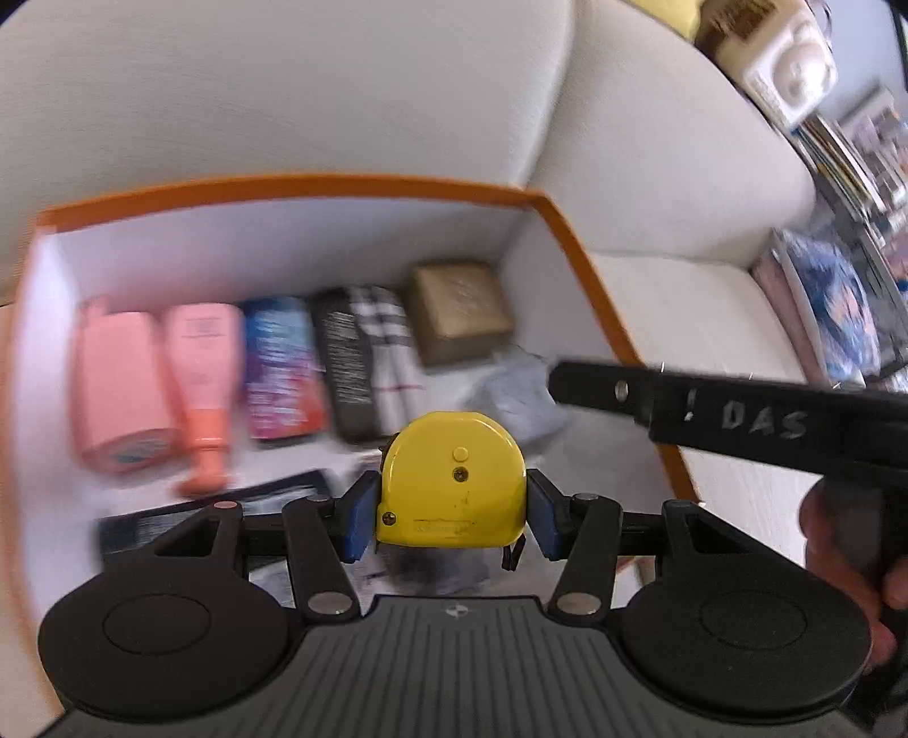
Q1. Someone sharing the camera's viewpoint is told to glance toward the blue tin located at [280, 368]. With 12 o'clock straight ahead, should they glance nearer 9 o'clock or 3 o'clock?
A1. 9 o'clock.

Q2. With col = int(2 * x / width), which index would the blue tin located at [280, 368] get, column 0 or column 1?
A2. Column 0.

